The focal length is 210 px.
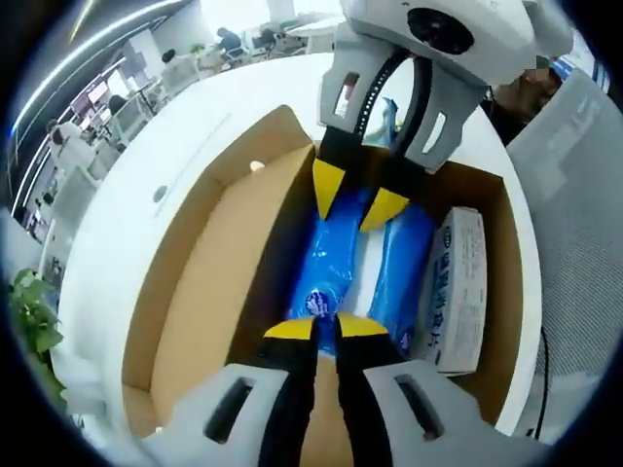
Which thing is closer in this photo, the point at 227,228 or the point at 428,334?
the point at 428,334

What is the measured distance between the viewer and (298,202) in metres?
0.137

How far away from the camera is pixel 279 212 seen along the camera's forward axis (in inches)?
4.68

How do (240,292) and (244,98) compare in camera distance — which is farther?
(244,98)

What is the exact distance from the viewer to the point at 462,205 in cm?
13.9

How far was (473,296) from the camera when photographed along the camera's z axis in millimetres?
99

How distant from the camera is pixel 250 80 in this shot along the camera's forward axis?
0.497 metres

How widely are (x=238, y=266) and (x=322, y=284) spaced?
55 mm

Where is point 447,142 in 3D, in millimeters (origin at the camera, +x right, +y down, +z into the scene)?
(70, -46, 92)

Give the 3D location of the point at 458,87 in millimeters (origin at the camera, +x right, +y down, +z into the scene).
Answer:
(68, -69, 68)

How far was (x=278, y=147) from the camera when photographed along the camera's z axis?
6.44 inches

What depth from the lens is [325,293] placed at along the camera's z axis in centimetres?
12.8

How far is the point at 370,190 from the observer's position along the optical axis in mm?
155

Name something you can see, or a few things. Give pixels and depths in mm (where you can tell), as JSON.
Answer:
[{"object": "grey carton", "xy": [455, 290], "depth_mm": 105}, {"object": "pack", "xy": [343, 268], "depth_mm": 133}, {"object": "open box", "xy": [204, 282]}]

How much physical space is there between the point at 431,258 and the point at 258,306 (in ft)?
0.449

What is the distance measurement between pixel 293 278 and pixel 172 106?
3.017 feet

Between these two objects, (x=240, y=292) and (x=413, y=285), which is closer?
(x=240, y=292)

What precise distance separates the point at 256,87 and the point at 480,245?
0.591 metres
